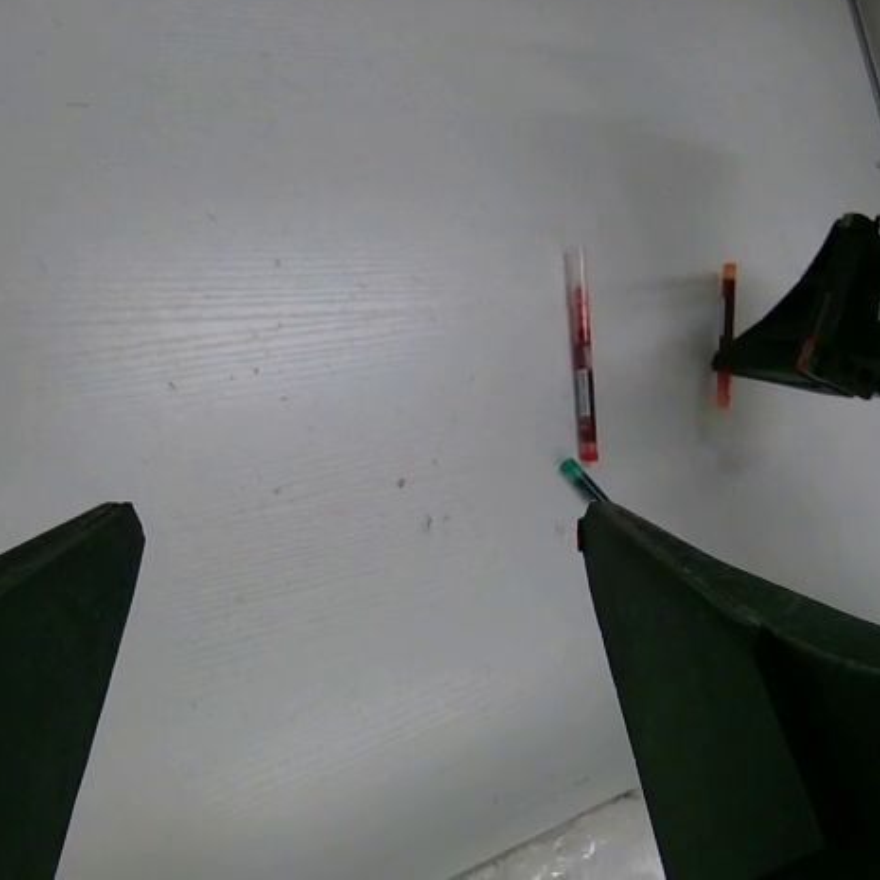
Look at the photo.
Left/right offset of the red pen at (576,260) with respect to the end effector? 13.0 cm right
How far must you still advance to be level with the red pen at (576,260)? 31.5 cm
